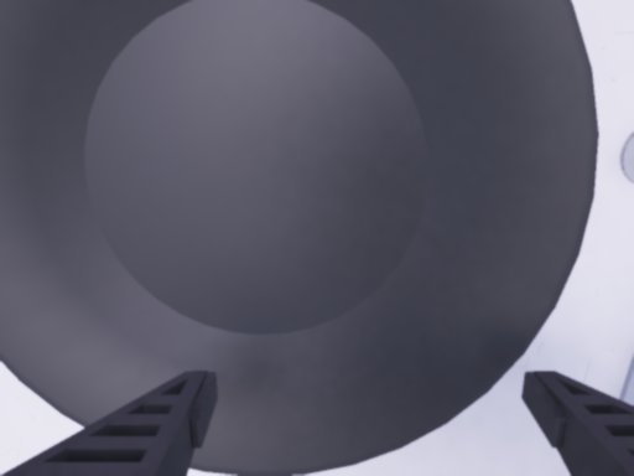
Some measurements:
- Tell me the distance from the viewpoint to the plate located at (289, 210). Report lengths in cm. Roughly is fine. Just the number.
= 16
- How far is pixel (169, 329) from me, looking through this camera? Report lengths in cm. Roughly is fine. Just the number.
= 17
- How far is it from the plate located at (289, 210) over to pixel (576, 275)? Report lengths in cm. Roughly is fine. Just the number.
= 10
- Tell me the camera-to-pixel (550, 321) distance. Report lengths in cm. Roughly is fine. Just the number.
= 17
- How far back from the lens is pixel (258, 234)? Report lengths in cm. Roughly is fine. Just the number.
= 16
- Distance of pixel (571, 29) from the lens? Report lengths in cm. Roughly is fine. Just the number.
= 12
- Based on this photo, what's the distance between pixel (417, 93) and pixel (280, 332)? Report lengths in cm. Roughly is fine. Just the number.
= 9
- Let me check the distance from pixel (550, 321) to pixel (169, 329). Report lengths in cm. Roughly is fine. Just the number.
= 13
